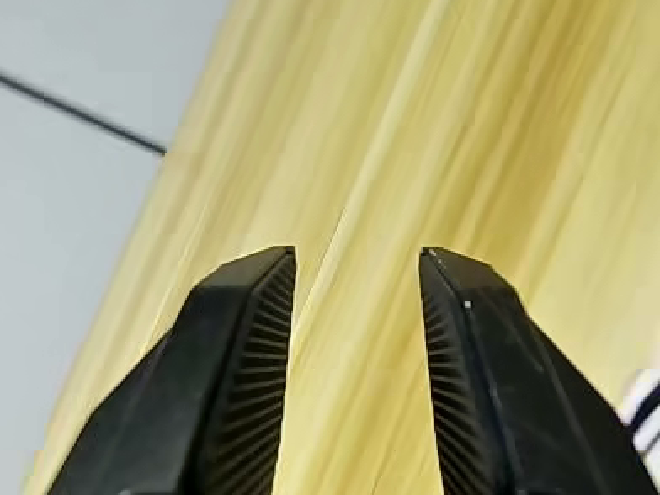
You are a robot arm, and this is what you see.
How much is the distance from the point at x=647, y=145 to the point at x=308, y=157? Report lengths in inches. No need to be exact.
11 inches
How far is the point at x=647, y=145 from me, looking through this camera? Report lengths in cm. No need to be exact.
17 centimetres
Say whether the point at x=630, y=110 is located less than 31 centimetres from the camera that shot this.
Yes
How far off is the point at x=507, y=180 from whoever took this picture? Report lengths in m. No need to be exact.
0.22 metres
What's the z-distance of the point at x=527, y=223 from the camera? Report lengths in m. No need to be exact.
0.21 metres
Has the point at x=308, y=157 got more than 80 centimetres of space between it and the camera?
No
